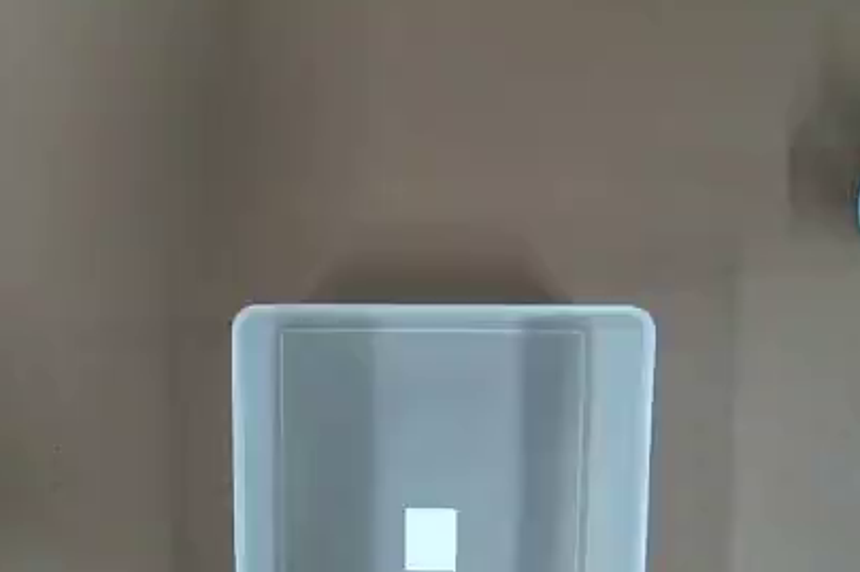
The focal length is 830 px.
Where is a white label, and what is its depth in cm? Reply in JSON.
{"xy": [431, 539], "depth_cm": 58.2}
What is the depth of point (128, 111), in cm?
56.8
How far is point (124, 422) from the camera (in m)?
0.59
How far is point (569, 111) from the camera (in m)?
0.55
